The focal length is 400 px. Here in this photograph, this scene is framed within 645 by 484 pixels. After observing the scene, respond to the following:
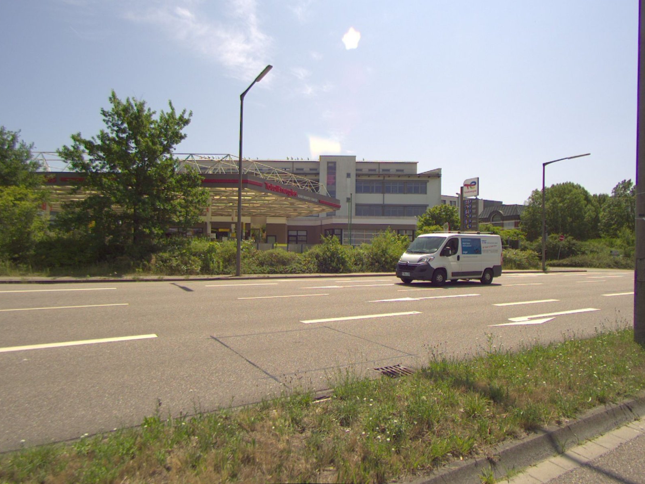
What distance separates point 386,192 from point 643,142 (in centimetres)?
6339

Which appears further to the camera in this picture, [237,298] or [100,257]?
[100,257]

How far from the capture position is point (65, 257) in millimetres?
18353

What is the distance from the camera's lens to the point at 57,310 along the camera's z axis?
7.97m

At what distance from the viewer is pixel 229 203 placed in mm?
37378

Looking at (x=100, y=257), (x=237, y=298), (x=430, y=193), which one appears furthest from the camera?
(x=430, y=193)

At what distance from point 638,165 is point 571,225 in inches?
2372

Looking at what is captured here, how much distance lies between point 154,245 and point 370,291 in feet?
42.9

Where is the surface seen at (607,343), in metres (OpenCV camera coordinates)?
(3.90, 1.33, 5.51)

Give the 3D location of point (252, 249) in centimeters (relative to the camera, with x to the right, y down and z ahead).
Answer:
(-407, 39, 2299)

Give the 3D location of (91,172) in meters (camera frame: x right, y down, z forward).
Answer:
(-12.75, -3.67, 21.70)

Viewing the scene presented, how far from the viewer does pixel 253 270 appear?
20.7m

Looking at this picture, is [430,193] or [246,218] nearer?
[246,218]

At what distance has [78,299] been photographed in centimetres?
952

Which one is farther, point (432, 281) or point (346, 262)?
point (346, 262)

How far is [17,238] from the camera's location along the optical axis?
61.1ft

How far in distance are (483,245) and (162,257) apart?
50.3ft

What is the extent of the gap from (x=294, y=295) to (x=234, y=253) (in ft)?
36.9

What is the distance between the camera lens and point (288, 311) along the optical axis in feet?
28.2

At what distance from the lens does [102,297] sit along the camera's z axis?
9.92m

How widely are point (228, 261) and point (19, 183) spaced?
10.7 metres

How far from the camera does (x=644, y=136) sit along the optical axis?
565 cm

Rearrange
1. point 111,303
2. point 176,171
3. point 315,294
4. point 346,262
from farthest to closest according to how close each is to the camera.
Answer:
1. point 176,171
2. point 346,262
3. point 315,294
4. point 111,303
